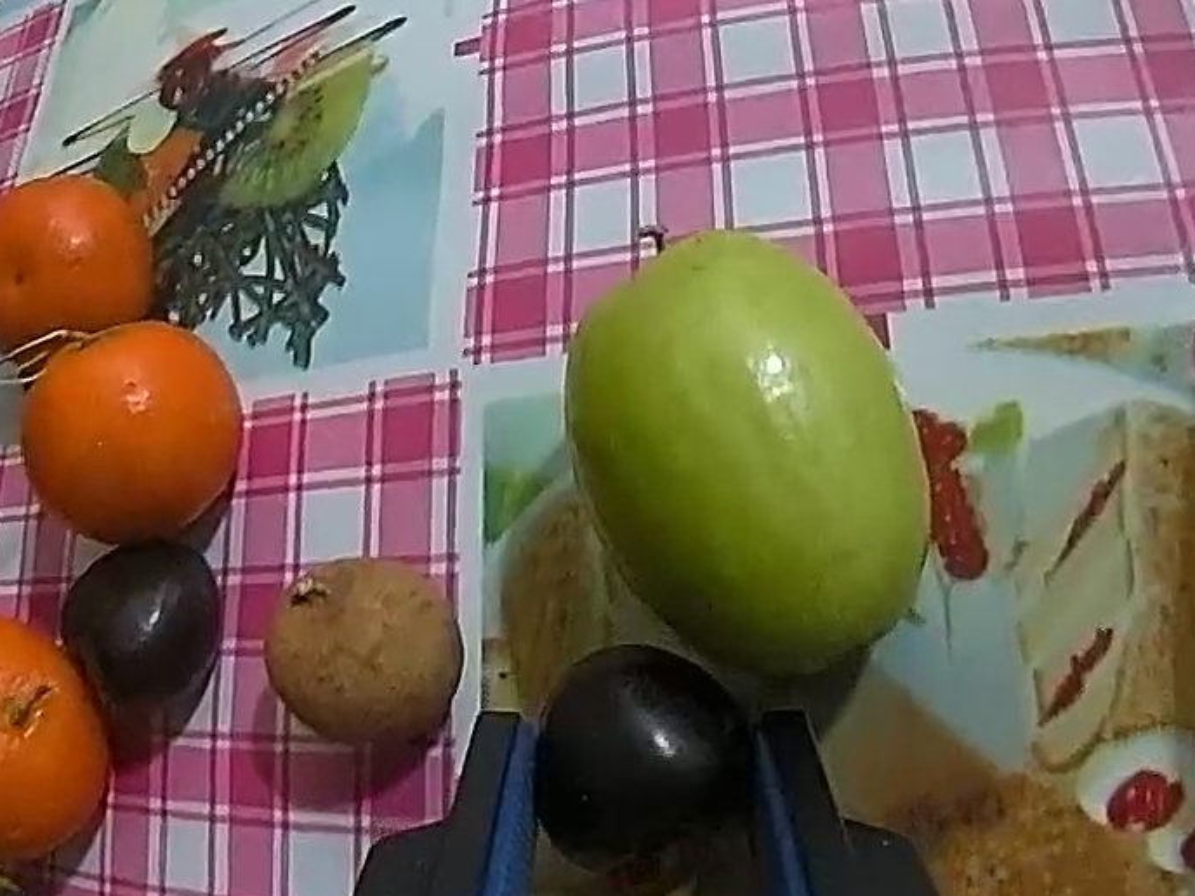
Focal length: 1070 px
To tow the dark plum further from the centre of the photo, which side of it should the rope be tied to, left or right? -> left
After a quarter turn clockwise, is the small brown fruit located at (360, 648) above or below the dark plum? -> below
